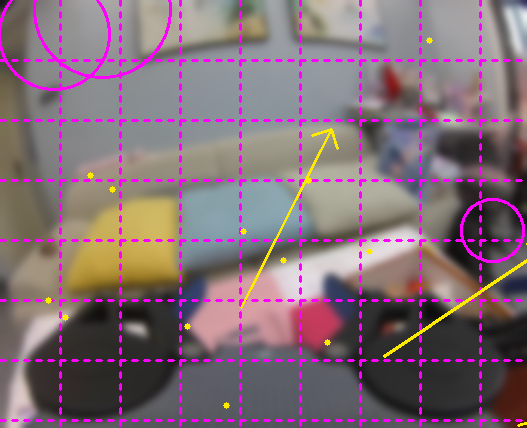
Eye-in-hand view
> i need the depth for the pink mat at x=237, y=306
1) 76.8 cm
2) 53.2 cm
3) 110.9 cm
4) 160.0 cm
2) 53.2 cm
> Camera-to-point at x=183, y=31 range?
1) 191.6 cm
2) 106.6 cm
2) 106.6 cm
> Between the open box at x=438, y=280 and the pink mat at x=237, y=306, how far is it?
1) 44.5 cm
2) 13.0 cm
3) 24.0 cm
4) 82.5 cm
1) 44.5 cm
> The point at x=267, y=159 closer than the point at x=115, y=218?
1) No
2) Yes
1) No
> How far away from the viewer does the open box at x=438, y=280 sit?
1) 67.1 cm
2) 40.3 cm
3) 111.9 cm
2) 40.3 cm
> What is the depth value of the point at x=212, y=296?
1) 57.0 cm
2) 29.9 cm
1) 57.0 cm
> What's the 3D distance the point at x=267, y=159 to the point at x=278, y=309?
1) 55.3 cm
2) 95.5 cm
2) 95.5 cm
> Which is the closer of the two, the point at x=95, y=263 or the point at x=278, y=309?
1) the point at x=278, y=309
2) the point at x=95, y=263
1) the point at x=278, y=309
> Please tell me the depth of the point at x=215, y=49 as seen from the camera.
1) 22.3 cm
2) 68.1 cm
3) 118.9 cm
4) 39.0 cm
3) 118.9 cm
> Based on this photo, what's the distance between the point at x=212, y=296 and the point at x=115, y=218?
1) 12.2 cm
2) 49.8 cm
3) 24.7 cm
2) 49.8 cm
